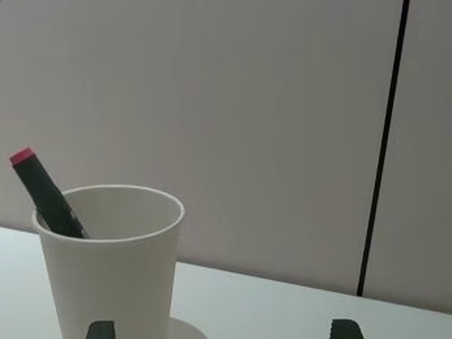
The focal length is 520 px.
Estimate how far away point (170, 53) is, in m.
0.42
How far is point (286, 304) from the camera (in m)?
0.43
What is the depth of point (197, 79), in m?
0.42
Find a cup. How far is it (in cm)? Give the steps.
Location: (114, 275)
Endpoints: (50, 279), (169, 295)
Apparent size = √((169 − 50)² + (295 − 279)²) = 120 px
Physical size ≈ 7.0 cm
Distance from the camera = focal length × physical size / apparent size = 520 × 7.0 / 120 = 30.3 cm
